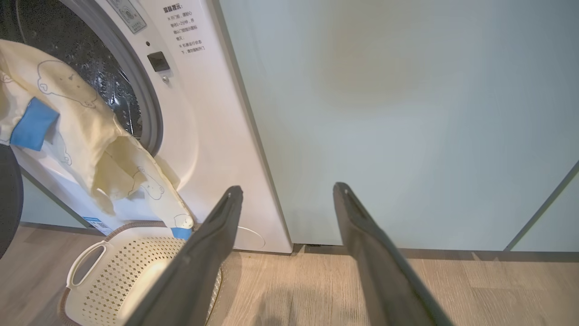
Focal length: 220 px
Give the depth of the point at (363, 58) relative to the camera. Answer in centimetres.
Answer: About 22.2 centimetres.
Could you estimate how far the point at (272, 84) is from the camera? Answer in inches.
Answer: About 10.0 inches.
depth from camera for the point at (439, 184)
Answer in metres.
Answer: About 0.321 metres.
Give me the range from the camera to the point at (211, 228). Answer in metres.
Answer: About 0.077 metres.
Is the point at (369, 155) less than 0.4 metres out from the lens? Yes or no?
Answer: Yes.
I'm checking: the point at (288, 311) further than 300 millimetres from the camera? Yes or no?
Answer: Yes.
